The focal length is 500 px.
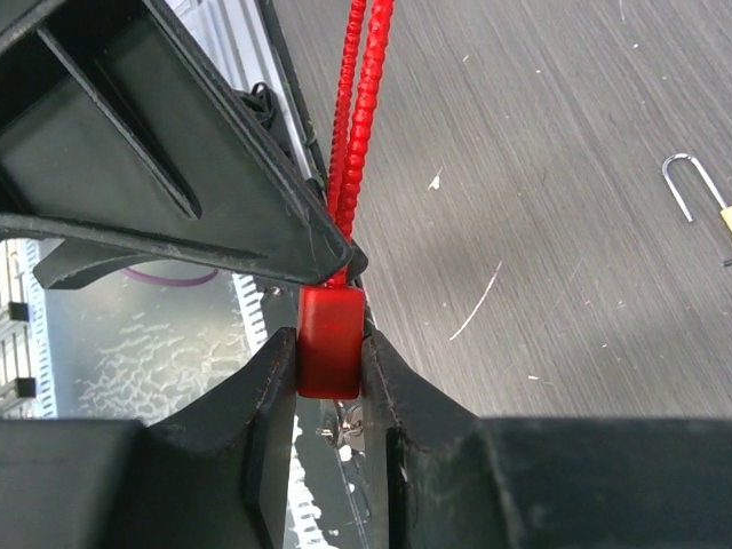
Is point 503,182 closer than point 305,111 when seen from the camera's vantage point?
Yes

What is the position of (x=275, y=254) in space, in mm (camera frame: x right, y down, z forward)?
(-21, -4, 111)

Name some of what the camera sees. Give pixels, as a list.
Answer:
- red beaded cable shackle (356,114)

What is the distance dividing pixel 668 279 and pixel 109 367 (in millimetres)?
602

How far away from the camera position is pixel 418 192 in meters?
0.466

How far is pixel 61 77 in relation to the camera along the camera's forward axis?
10.9 centimetres

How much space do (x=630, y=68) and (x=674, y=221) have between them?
130 millimetres

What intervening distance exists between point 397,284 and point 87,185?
0.362m

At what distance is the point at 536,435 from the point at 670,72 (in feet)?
1.481

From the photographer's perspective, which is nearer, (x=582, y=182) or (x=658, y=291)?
(x=658, y=291)

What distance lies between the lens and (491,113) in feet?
1.468

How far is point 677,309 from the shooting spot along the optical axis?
36.3 cm

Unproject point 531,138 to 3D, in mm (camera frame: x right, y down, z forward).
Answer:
(140, -115, 428)

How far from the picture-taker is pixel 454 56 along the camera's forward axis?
47.3cm

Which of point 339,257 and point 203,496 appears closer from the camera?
point 203,496

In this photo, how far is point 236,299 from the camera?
0.534 metres

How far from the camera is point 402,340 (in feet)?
1.474

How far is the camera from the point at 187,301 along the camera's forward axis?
56.5 cm
